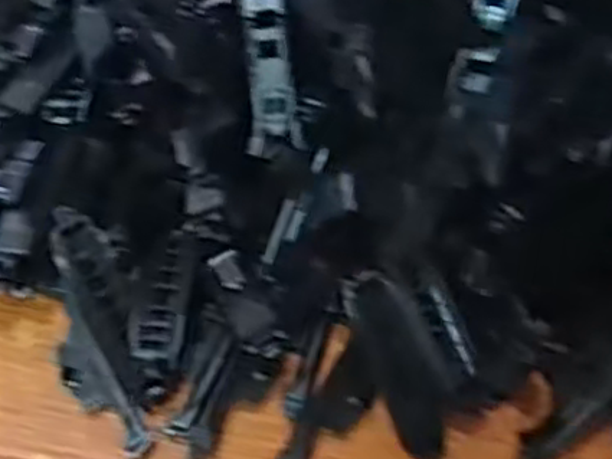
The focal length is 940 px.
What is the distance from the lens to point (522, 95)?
0.34 meters

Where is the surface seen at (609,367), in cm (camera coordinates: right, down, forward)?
(11.7, 5.3, 37.6)

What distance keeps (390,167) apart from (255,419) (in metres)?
0.11

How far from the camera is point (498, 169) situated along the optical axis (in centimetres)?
33.9

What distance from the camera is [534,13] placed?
1.157ft

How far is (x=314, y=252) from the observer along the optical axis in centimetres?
37.1

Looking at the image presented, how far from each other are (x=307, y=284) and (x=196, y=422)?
0.07 m

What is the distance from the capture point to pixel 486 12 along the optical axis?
0.36 metres

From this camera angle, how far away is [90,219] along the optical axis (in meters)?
0.37

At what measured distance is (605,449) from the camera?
38.4cm

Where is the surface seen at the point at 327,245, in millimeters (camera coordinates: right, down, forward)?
(8, 6, 372)

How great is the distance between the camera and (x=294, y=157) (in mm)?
350

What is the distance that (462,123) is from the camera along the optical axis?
348mm

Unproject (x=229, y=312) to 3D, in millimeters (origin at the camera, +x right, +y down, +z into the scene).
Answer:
(-30, 32, 369)

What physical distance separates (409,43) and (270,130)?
6.3 centimetres
